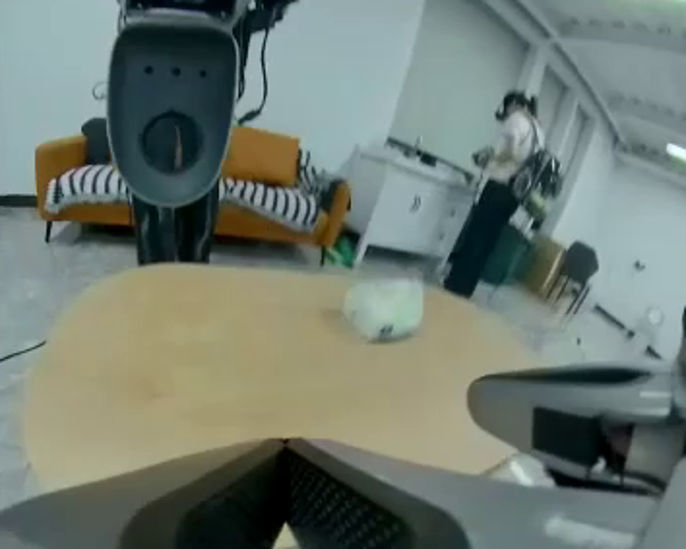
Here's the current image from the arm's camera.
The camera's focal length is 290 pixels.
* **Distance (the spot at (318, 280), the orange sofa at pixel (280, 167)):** 1.44 meters
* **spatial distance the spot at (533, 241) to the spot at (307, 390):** 3.76 meters
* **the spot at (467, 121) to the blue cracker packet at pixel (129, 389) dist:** not visible
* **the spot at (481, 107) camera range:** 2.77 meters
